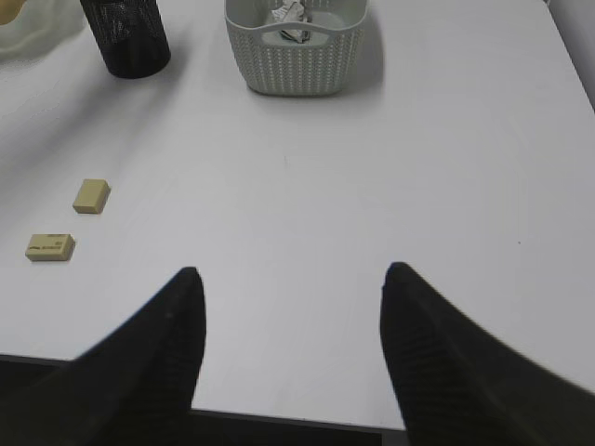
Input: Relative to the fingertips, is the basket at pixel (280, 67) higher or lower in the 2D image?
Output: higher
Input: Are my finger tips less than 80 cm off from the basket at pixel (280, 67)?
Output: yep
